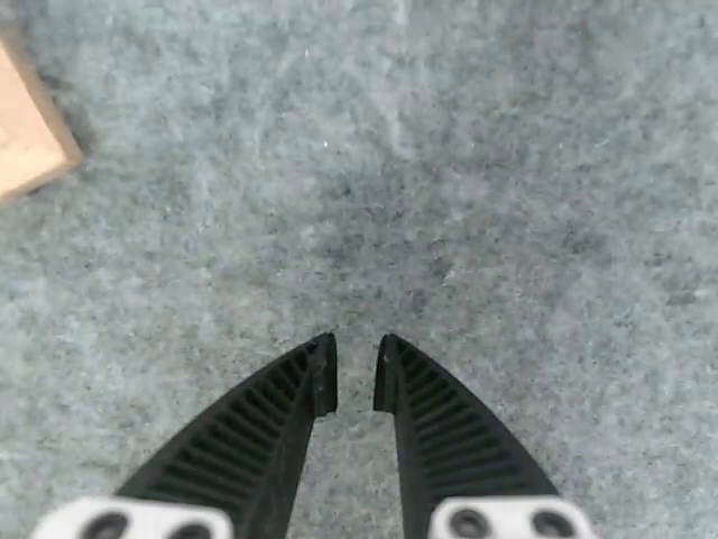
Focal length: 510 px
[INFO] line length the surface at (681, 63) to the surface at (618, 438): 10 cm
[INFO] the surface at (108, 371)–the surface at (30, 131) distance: 6 cm
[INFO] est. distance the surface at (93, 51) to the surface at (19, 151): 3 cm
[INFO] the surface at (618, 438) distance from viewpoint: 15 cm
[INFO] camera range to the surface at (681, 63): 13 cm
